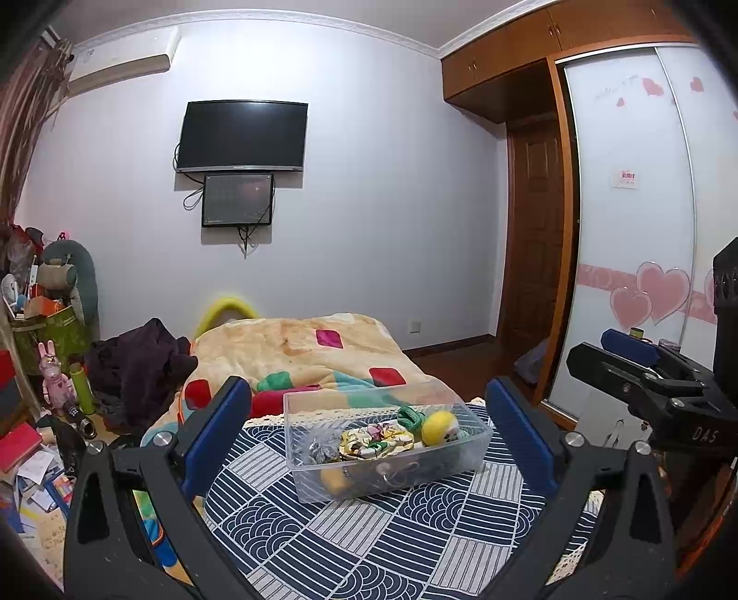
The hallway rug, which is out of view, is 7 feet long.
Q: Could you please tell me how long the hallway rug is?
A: The hallway rug is 7 feet long.
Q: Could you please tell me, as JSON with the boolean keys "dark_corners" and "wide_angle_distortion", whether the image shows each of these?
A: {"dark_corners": true, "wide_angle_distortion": true}
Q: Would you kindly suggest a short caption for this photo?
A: Gripper view of a cluttered bedroom
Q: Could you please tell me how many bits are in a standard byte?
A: Eight bits
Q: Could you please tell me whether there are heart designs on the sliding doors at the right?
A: Yes, pink hearts.
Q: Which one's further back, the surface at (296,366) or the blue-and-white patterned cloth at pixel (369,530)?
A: The surface at (296,366) is deeper.
